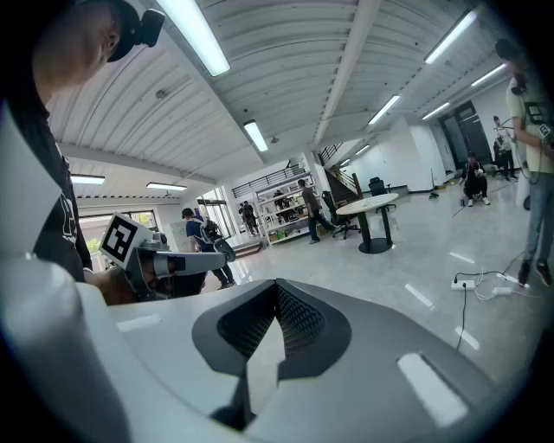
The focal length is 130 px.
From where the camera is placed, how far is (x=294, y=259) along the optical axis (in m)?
2.635

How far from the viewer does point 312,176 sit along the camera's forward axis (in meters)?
4.072

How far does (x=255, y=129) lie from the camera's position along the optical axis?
198.8 centimetres

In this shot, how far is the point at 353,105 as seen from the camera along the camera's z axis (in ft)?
7.577

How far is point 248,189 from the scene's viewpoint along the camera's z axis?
5.914 meters

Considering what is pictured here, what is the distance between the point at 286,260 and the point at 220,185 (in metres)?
3.675

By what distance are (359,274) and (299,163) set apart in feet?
13.195

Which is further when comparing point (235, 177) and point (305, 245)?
point (235, 177)

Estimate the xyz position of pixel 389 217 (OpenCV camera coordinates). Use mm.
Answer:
(2844, -39, 2702)

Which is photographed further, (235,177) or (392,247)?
(235,177)

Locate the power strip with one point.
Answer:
(463, 284)

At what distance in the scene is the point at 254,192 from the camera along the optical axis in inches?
156.60

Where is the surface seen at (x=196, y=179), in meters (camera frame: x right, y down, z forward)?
(-2.463, -1.219, 3.566)

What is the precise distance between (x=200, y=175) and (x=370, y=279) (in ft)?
15.676

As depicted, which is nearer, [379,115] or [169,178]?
[379,115]

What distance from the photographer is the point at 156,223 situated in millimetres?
3745

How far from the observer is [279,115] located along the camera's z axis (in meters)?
2.261

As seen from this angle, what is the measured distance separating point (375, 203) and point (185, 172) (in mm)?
4290
